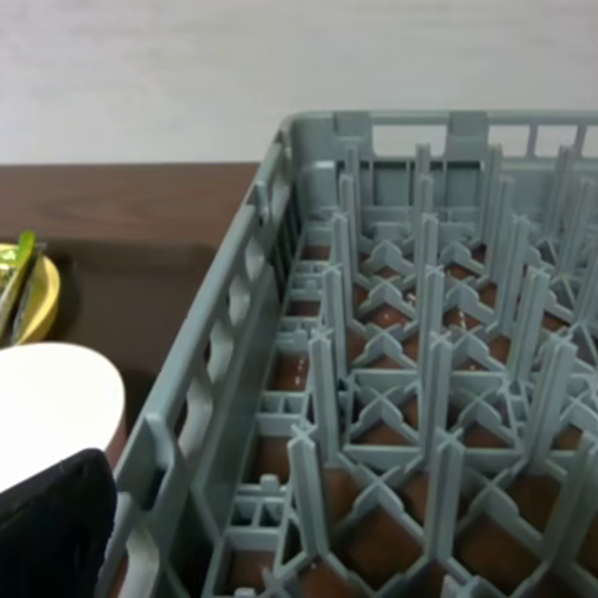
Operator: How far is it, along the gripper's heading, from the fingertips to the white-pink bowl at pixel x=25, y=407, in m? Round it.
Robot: around 0.17 m
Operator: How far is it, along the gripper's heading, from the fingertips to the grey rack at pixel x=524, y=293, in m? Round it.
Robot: around 0.19 m
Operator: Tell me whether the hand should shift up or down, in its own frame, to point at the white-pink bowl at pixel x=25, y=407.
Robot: down
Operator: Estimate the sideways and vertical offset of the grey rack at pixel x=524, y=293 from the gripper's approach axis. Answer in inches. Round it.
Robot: 3 in right and 2 in down
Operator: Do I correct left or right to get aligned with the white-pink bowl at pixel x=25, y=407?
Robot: left
